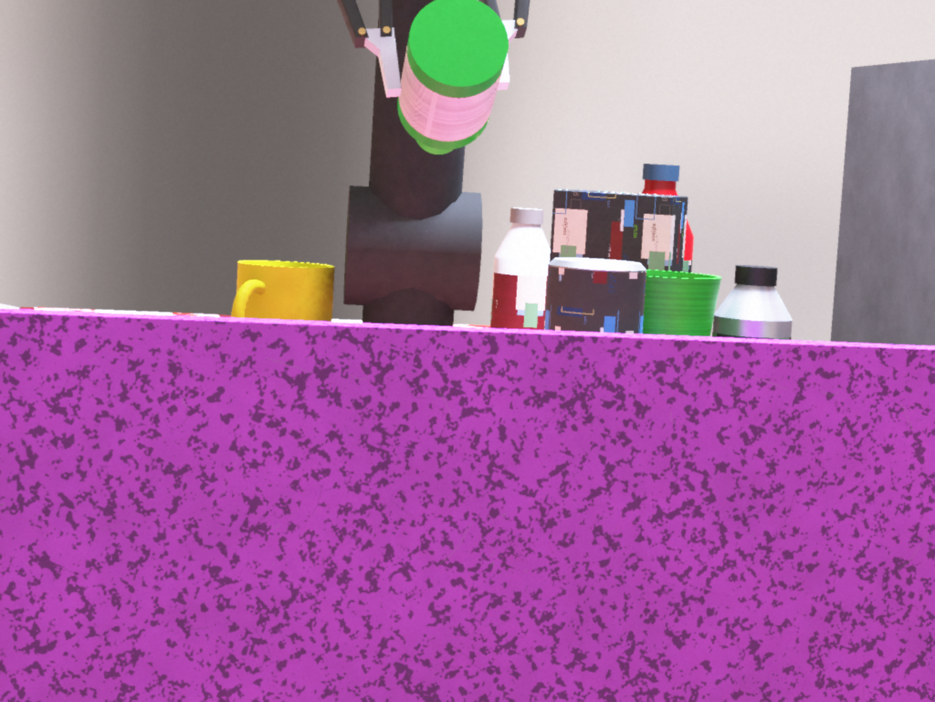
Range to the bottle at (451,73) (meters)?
1.09
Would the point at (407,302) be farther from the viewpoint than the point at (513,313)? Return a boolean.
false
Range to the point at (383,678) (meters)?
0.88
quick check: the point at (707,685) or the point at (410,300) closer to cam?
point at (707,685)
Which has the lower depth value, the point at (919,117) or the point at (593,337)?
point at (593,337)
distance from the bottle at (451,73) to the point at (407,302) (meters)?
0.40
